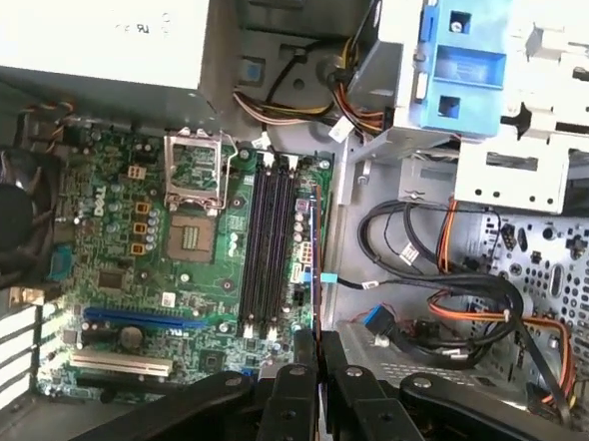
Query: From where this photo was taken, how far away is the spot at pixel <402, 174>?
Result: Approx. 31.7 cm.
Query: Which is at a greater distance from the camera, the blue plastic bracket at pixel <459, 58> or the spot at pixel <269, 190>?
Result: The spot at pixel <269, 190>.
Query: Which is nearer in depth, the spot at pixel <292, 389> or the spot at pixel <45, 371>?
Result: The spot at pixel <292, 389>.
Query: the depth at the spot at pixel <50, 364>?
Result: Approx. 35.6 cm.
